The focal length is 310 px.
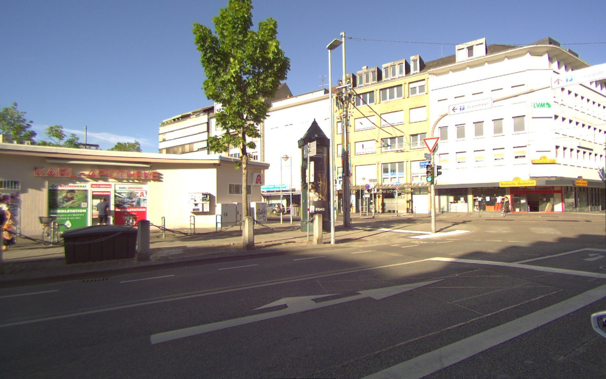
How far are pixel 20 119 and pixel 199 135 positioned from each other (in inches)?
1354

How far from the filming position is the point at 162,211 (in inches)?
682

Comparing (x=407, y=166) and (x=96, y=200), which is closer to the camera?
(x=96, y=200)

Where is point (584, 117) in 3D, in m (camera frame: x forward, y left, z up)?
(37.03, -33.22, 8.50)

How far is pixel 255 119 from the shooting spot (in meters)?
10.0

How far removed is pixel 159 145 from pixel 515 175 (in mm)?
66060

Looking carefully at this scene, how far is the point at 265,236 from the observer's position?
12.8 metres

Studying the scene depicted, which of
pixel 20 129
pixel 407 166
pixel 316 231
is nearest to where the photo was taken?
pixel 316 231

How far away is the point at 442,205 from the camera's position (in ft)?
119

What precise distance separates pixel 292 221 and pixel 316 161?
24.1 ft

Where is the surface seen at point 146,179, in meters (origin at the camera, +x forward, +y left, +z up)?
(17.04, 8.73, 0.66)

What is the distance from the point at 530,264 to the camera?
680 cm

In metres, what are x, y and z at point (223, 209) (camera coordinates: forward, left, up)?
(18.07, 4.74, -1.02)

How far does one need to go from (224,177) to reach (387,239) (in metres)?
10.5

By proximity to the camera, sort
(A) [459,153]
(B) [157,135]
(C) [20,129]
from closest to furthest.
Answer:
(C) [20,129], (A) [459,153], (B) [157,135]

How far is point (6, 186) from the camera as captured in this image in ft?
45.6

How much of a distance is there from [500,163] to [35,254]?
123ft

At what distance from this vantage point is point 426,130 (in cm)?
3738

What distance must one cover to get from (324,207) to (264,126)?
39350 mm

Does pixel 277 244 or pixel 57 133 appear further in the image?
pixel 57 133

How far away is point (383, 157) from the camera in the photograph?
40.3m

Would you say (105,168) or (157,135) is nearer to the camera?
(105,168)

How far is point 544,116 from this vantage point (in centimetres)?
3170
